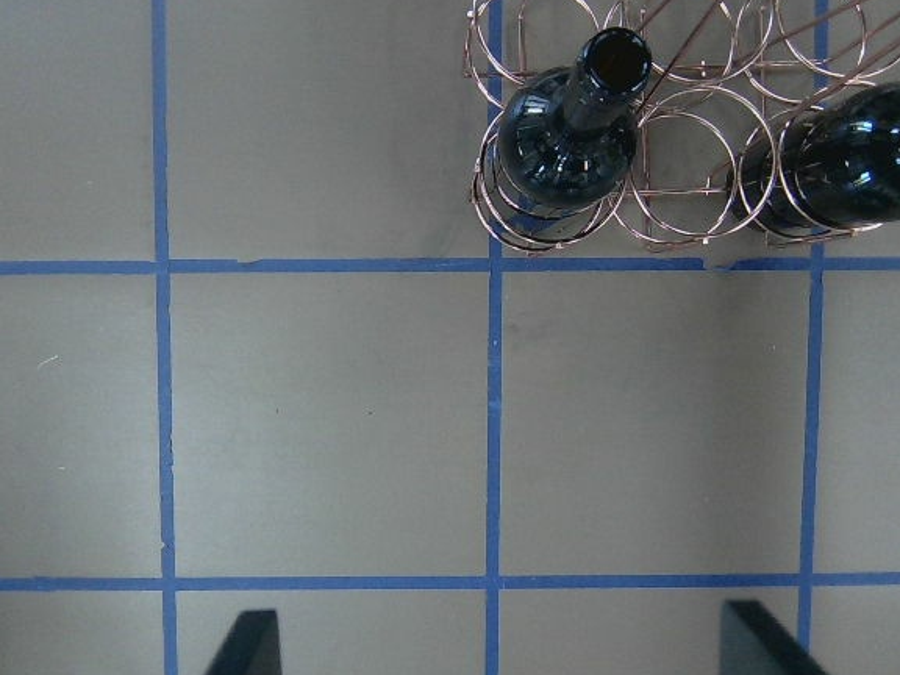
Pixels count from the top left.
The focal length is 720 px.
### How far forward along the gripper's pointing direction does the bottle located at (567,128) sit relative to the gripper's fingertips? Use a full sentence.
The fingertips would draw even with the bottle located at (567,128) after a forward move of 19.0 centimeters.

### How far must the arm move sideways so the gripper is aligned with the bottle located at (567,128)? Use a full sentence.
The TCP must translate sideways to align with the bottle located at (567,128), by 4.7 centimeters to the right.

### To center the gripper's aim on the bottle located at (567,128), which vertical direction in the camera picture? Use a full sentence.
In the camera picture, the vertical way to aim at the bottle located at (567,128) is up.

